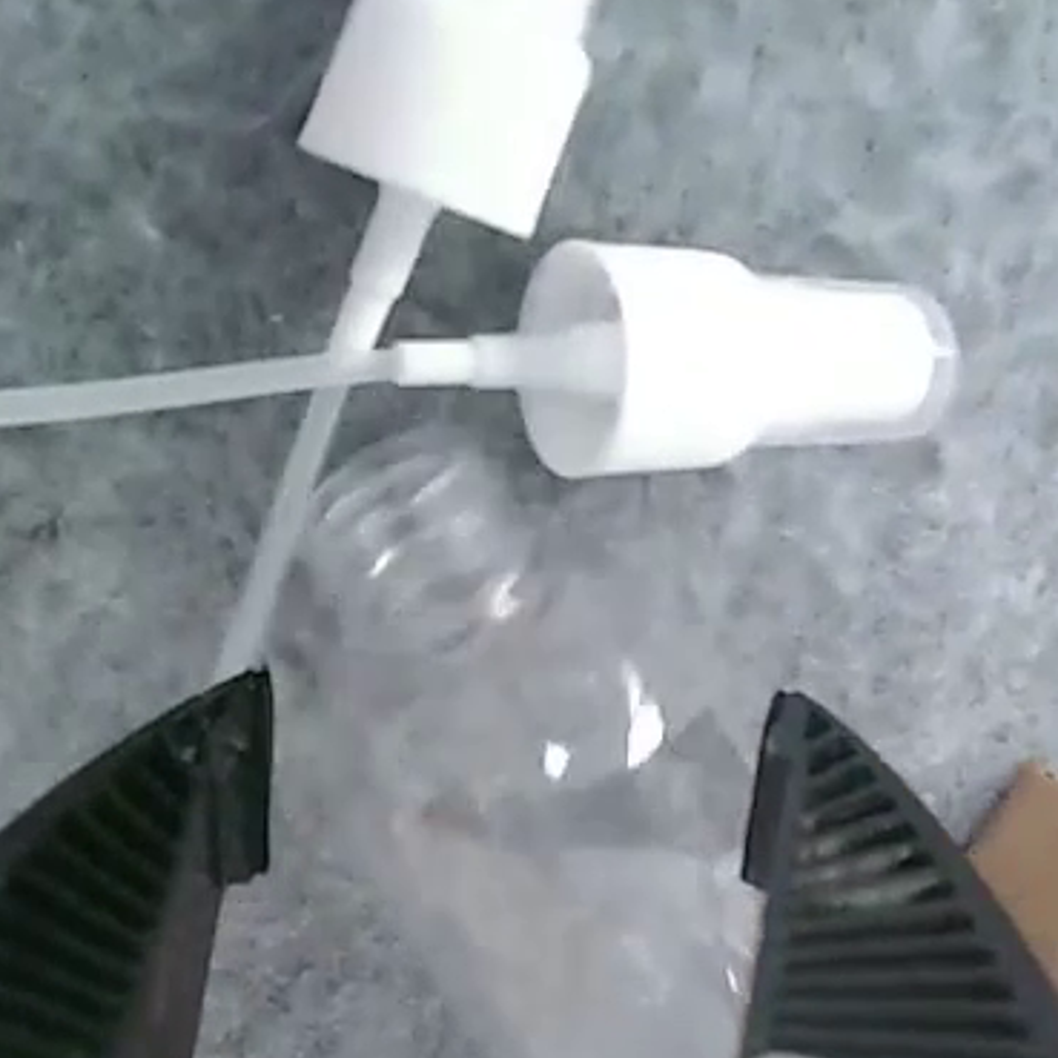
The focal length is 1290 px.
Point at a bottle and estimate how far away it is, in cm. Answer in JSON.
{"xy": [526, 764], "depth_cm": 16.1}
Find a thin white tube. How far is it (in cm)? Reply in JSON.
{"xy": [405, 219], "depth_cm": 12.2}
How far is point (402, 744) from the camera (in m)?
0.156
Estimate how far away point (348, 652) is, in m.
0.149
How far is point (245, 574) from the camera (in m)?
0.143
